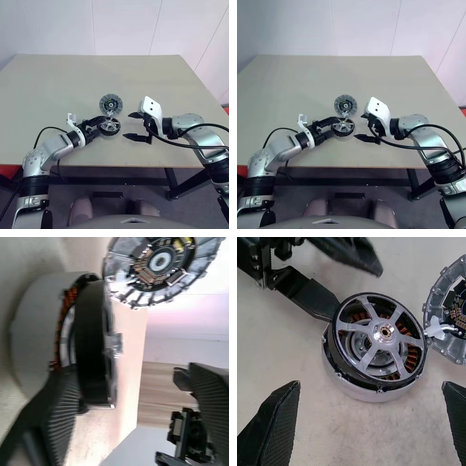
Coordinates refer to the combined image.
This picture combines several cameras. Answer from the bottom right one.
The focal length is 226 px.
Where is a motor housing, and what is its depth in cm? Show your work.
Pixel: (361, 389)
Edge pixels: (347, 395), (401, 304)
Apparent size = sqrt((401 - 347)^2 + (395 - 304)^2) = 106 px
Actual size ≈ 8.8 cm
Depth = focal length * actual size / apparent size = 226 * 8.8 / 106 = 18.8 cm
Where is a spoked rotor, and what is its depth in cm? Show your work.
Pixel: (379, 341)
Edge pixels: (330, 323), (420, 376)
Apparent size = sqrt((420 - 330)^2 + (376 - 323)^2) = 104 px
Actual size ≈ 8.3 cm
Depth = focal length * actual size / apparent size = 226 * 8.3 / 104 = 18.0 cm
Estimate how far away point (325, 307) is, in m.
0.178
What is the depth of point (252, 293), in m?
0.233
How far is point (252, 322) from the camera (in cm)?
21.6
